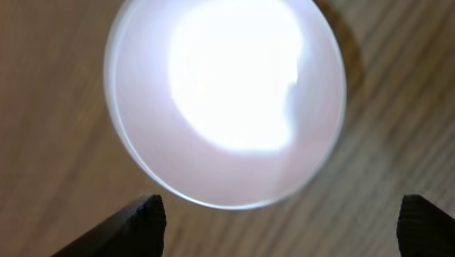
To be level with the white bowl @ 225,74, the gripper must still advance 12.7 centimetres.
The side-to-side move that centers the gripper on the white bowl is 3.0 centimetres left.
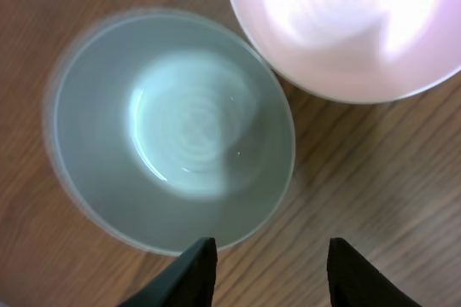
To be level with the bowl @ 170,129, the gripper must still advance 9.5 centimetres.
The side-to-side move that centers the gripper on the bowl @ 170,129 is 6.3 centimetres left.
